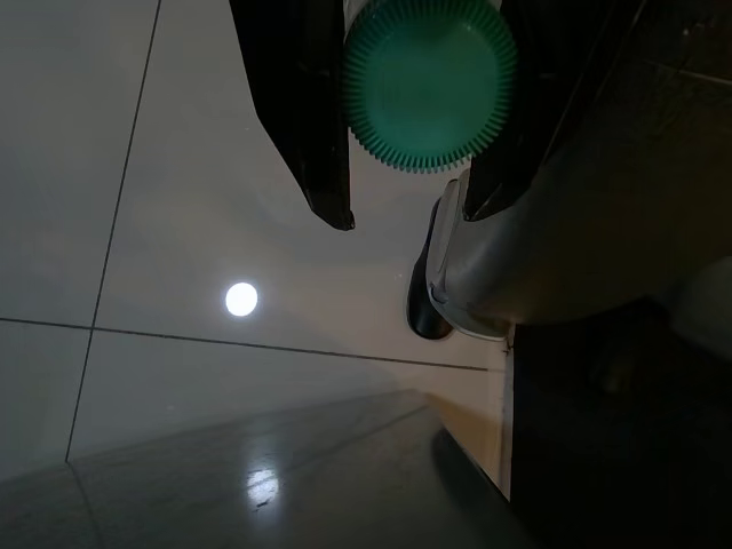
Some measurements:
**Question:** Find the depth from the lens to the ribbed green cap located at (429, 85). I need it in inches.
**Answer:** 3.0

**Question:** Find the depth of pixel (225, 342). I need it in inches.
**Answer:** 24.6

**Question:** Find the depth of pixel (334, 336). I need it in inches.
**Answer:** 24.7

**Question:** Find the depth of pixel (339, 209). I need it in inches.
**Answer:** 3.9

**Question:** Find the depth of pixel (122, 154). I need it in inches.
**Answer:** 24.5

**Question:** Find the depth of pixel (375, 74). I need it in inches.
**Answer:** 3.0

